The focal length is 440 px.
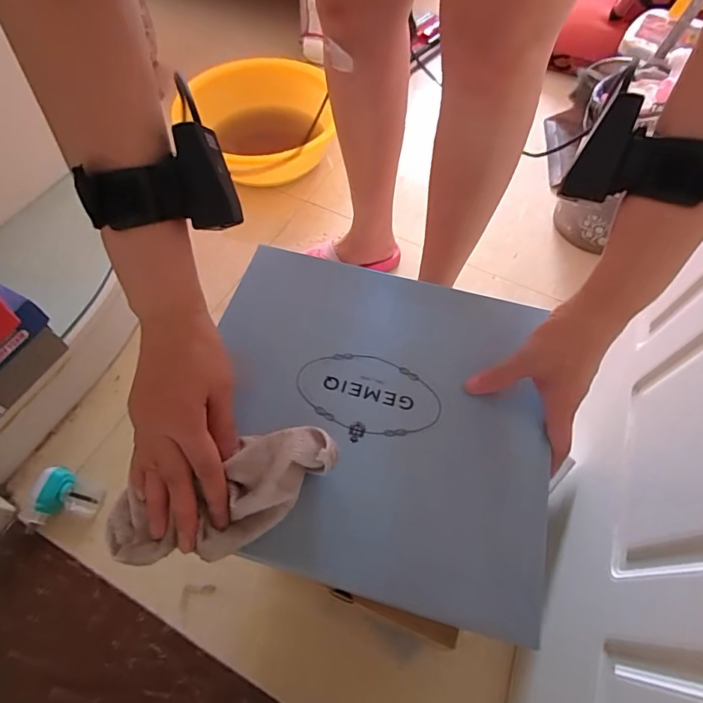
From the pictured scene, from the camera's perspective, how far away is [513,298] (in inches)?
32.68

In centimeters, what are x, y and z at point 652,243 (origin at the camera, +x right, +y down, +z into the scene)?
(20.2, -7.3, 29.6)

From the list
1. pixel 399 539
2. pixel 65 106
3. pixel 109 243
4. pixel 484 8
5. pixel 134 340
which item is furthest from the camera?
pixel 134 340

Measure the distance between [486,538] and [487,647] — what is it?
1.220 ft

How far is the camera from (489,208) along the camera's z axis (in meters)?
0.613

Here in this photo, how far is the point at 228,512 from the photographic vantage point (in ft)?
1.053

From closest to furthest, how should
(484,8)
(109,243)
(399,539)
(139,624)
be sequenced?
1. (109,243)
2. (399,539)
3. (484,8)
4. (139,624)

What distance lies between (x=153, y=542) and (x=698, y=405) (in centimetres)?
47.2

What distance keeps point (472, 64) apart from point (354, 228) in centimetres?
38.9

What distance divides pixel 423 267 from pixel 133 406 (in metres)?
0.501

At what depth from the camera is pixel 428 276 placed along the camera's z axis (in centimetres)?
70.3

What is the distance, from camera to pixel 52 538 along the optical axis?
24.84 inches

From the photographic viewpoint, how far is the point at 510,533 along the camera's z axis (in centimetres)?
33.1

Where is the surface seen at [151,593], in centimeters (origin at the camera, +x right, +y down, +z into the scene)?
(-27.1, 32.8, 59.7)

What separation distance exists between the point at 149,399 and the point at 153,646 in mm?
455

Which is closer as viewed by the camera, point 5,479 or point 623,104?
point 623,104

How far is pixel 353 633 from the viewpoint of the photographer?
618 millimetres

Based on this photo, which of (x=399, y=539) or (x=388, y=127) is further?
(x=388, y=127)

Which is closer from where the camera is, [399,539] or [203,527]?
[203,527]

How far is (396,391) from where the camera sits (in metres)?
0.388

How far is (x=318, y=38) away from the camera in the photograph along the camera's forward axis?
3.938ft

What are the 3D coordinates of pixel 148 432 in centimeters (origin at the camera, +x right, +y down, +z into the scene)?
(-14.7, 5.9, 31.8)

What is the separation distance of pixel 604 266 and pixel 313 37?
121.9 centimetres
